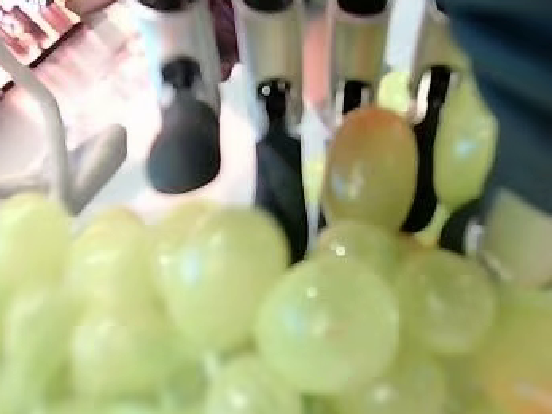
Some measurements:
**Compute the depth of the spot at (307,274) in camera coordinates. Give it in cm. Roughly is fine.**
About 8 centimetres

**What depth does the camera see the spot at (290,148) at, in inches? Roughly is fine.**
About 4 inches

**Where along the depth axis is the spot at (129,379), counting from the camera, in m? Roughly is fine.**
About 0.09 metres

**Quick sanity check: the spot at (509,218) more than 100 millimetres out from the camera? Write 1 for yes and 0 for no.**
0

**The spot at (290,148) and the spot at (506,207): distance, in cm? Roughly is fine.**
About 5 centimetres

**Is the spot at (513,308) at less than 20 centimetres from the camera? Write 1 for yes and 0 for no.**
1

